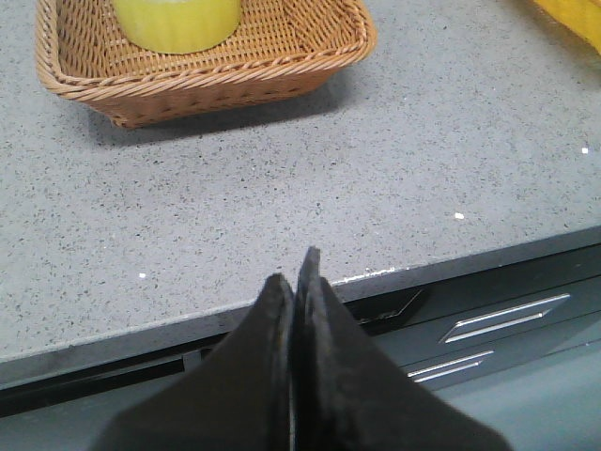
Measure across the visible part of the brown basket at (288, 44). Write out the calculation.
Real size ≈ 21.2 cm
Opposite edges: (37, 63), (349, 63)
Apparent size = 349 − 37 = 312 px
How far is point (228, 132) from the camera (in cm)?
37.6
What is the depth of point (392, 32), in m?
0.463
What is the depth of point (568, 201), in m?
0.356
